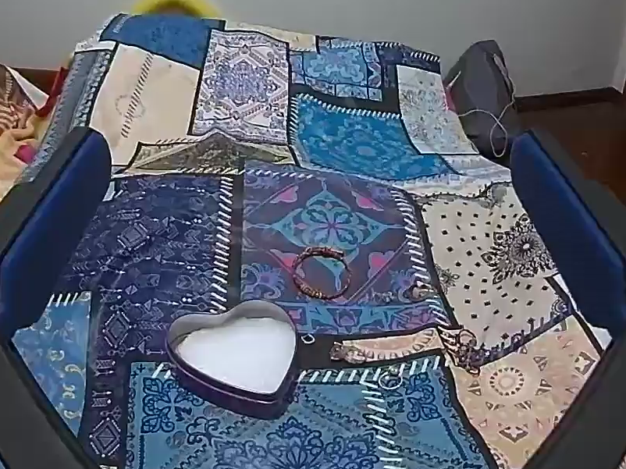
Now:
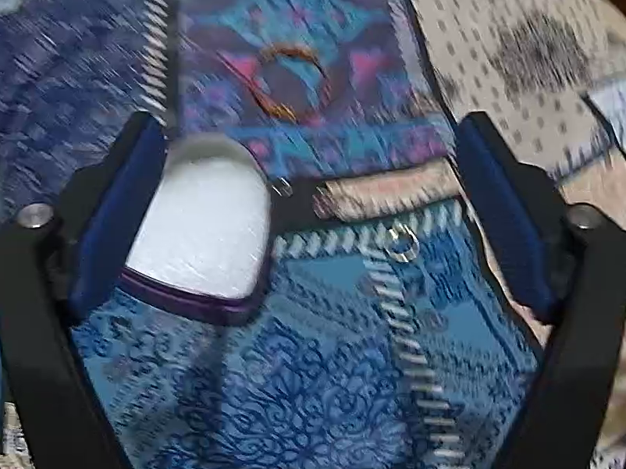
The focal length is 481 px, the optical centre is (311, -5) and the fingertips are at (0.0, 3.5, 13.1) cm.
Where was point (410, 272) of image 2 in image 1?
[394, 397]
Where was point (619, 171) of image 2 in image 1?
[573, 332]
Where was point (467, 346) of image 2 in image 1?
[430, 445]
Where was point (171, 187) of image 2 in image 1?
[228, 329]
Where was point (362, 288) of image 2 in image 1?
[357, 405]
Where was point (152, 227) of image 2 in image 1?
[210, 349]
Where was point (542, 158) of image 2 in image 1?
[511, 325]
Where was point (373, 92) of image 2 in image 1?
[384, 281]
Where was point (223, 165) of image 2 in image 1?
[267, 320]
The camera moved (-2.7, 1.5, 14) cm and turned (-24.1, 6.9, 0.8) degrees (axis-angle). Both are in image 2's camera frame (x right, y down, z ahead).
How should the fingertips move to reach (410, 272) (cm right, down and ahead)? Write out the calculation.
Match in image 1: (394, 397)
Lens distortion: too large to triangulate
Depth by eye: about 22.8 cm
Right of the camera: about 5.4 cm
Down from the camera: about 15.2 cm
From the fingertips = (right, down, depth) - fingertips = (5.4, 15.2, 22.8) - (0.0, 3.5, 13.1) = (5.4, 11.7, 9.7) cm
Between the fingers? no
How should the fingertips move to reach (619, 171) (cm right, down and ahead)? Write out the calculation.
Match in image 1: (573, 332)
Lens distortion: too large to triangulate
Depth by eye: about 26.3 cm
Right of the camera: about 21.1 cm
Down from the camera: about 12.0 cm
From the fingertips = (right, down, depth) - fingertips = (21.1, 12.0, 26.3) - (0.0, 3.5, 13.1) = (21.1, 8.5, 13.2) cm
Between the fingers? no
